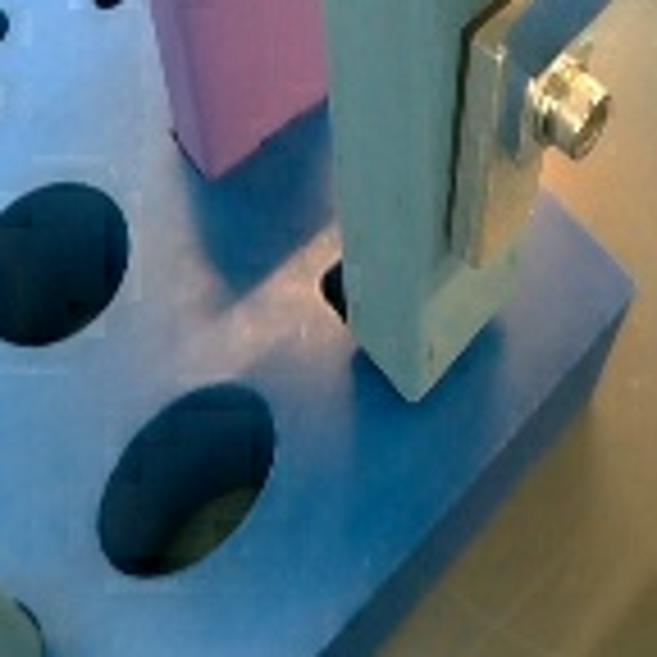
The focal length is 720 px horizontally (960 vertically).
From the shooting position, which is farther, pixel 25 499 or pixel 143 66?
pixel 143 66

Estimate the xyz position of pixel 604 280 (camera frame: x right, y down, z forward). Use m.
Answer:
(0.076, -0.010, 0.192)

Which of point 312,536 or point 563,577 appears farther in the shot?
point 563,577

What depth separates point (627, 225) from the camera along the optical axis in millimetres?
262

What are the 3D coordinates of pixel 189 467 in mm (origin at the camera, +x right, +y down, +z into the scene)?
(-37, 28, 198)

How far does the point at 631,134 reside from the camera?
11.09 inches

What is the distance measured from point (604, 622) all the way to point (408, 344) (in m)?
0.09

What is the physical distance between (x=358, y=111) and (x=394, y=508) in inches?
2.76

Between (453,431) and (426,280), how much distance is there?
0.115 ft

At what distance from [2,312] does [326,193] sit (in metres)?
0.10

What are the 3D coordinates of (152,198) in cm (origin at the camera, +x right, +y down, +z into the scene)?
(-5.0, -2.8, 20.8)

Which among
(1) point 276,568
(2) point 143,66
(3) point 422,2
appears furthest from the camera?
(2) point 143,66

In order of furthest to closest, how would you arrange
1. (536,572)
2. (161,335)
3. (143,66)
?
(143,66)
(536,572)
(161,335)

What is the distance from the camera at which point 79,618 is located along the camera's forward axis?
6.27 inches

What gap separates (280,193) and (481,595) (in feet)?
0.35

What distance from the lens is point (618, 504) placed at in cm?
21.7

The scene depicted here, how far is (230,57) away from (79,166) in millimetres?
56

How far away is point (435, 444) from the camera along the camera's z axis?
17.3 cm

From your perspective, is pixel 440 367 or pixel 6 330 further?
pixel 6 330

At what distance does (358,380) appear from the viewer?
181mm

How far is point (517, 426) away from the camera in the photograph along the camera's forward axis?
175 mm

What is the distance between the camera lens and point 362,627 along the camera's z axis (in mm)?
169

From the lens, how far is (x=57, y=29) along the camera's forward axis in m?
0.24
